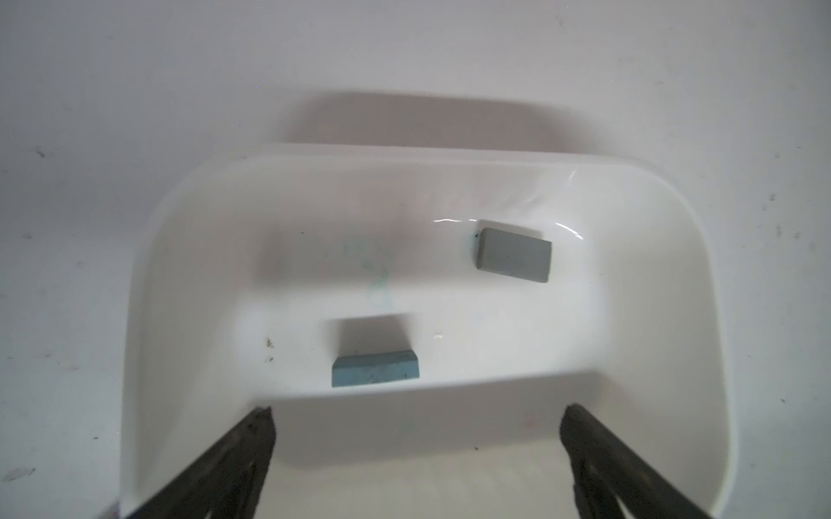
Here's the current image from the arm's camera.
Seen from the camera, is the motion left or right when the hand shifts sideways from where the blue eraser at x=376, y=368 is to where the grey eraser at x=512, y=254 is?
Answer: right
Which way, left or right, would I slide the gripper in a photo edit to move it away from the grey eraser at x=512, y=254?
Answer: left
